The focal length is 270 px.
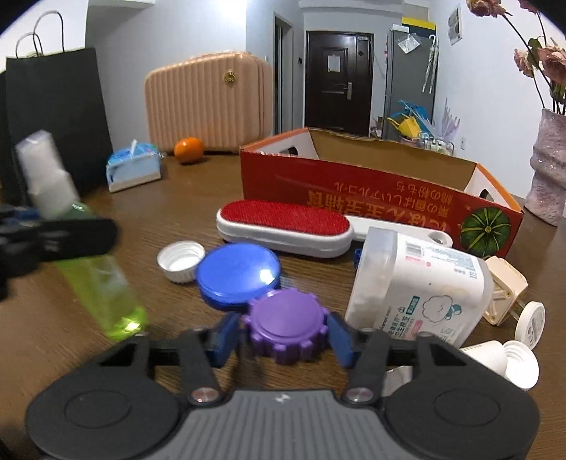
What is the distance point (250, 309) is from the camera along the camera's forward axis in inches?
6.61

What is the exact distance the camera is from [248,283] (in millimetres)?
189

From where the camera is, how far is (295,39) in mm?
3232

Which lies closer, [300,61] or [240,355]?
[240,355]

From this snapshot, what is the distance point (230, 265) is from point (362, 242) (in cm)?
13.2

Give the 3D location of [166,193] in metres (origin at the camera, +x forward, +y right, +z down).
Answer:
(0.377, -0.184, -0.095)

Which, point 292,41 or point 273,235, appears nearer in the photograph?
point 273,235

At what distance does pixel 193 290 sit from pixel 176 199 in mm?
208

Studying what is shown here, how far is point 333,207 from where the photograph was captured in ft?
0.923

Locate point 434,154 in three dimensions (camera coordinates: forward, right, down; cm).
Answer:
(38.3, 26.3, -17.5)

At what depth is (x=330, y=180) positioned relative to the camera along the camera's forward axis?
265 mm

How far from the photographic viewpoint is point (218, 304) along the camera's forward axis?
0.181 metres

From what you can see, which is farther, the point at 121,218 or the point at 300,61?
the point at 300,61

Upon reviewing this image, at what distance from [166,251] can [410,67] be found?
122.22 inches

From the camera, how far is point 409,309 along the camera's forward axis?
0.134 m

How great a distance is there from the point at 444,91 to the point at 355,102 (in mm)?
2462

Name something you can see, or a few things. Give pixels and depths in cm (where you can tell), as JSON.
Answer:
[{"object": "beige block", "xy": [505, 290], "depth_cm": 14.6}, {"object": "purple cog-shaped lid", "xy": [287, 324], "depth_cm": 15.3}, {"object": "white tube", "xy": [502, 357]}, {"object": "white cap", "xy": [181, 260], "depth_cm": 21.1}, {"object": "blue round lid", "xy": [238, 275], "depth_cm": 19.5}, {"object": "black bag", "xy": [53, 116]}]

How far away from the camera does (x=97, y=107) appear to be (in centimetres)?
39.2
